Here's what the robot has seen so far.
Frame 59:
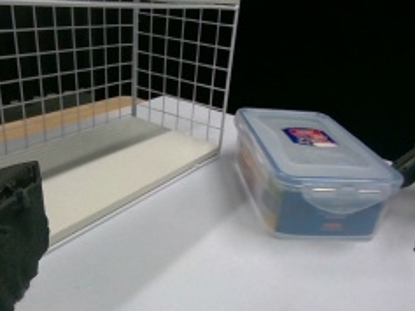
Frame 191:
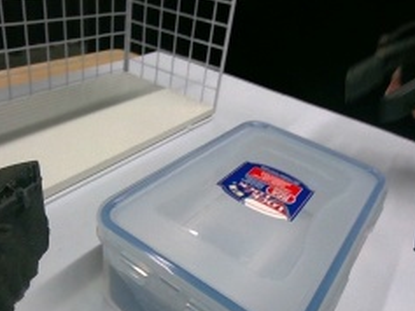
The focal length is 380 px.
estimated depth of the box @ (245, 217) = 0.212m
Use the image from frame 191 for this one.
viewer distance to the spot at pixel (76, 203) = 0.304m
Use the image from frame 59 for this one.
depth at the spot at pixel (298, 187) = 0.321m
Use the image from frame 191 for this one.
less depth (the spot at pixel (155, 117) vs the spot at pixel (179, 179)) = The spot at pixel (179, 179)
